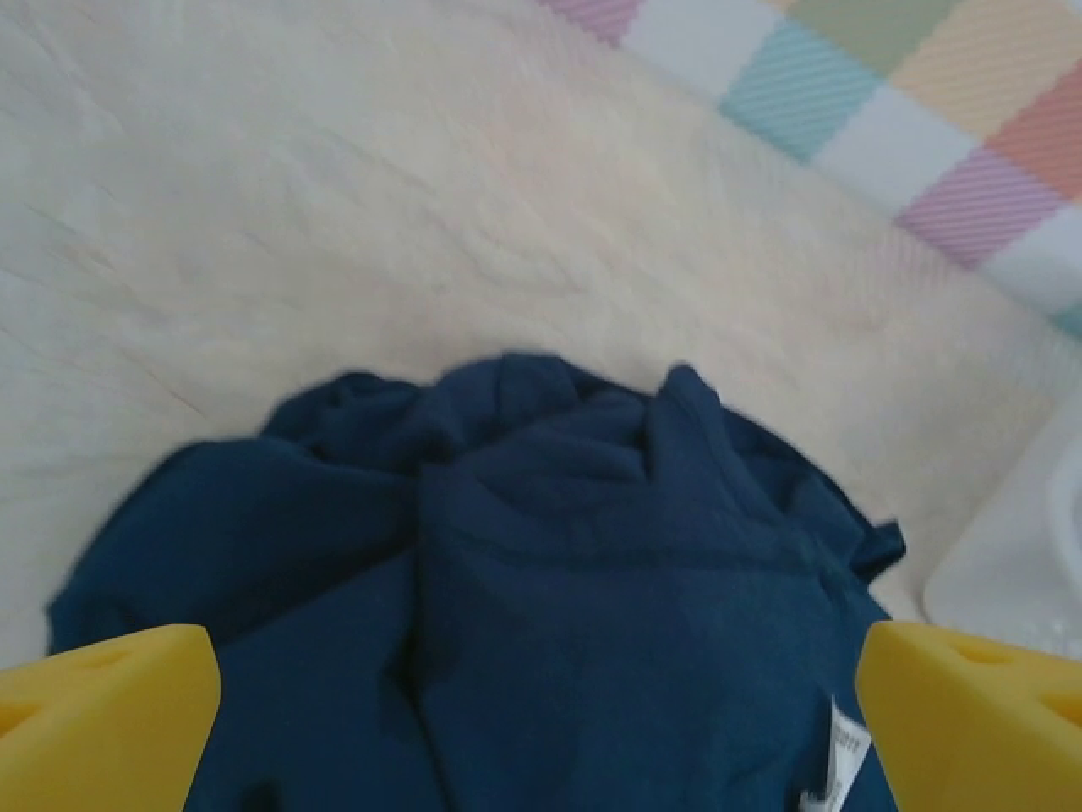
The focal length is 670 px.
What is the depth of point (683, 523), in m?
0.239
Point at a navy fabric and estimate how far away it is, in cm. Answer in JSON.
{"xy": [519, 582], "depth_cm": 20.9}
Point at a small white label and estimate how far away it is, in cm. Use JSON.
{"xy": [851, 743], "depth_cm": 22.6}
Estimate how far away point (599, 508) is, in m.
0.237
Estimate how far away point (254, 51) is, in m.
0.350
